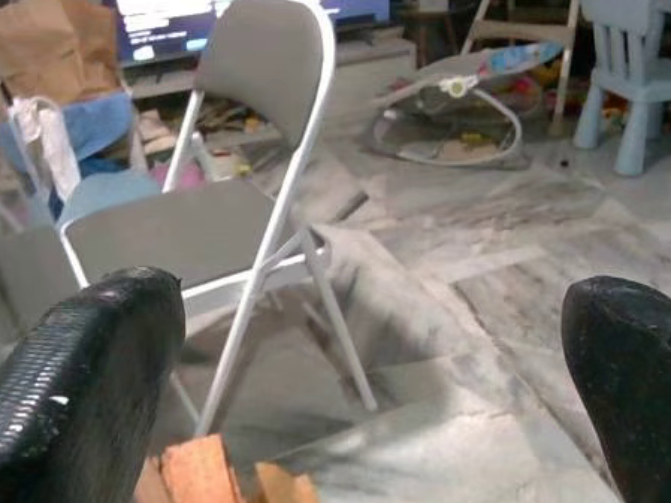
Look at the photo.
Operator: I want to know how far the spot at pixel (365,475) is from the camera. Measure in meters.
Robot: 1.006 m.
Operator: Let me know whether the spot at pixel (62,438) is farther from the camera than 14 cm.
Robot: No.
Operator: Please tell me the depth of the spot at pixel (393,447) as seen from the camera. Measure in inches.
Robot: 41.4 in.
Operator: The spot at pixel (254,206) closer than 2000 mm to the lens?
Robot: Yes.
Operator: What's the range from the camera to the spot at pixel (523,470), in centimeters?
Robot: 99.1 cm.
